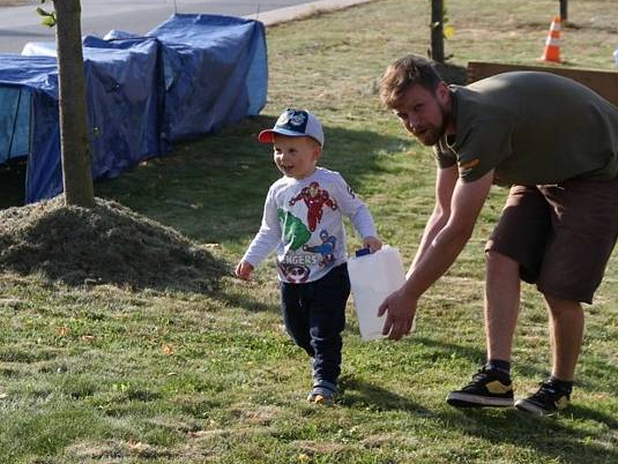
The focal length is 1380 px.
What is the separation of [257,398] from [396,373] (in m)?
0.71

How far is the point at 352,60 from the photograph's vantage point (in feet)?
52.9

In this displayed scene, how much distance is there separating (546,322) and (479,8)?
17.1 meters

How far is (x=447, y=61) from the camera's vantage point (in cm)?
1568

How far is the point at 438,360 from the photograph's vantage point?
5955 millimetres

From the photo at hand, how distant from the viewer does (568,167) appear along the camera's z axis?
4779 mm

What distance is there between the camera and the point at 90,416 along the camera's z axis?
16.4 feet

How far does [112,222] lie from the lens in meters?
7.23

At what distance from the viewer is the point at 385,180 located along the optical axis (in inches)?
395

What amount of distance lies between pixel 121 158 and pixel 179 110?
3.94ft

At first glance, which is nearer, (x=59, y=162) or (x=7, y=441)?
(x=7, y=441)

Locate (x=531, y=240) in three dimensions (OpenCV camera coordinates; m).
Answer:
(0.82, 0.03, 5.03)

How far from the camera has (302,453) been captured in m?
4.72

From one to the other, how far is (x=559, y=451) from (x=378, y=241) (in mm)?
1030

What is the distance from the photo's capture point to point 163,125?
1057 cm

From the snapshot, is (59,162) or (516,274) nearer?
(516,274)

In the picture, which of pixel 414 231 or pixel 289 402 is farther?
pixel 414 231

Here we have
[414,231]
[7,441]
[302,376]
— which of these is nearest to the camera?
[7,441]

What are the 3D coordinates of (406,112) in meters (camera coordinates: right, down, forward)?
(0.32, -0.39, 4.48)

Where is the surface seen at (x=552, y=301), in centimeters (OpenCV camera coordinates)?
(90, 26, 504)

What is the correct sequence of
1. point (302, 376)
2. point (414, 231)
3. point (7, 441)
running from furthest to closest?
point (414, 231), point (302, 376), point (7, 441)

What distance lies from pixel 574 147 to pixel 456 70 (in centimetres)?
1033

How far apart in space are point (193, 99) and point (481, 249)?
11.8 feet
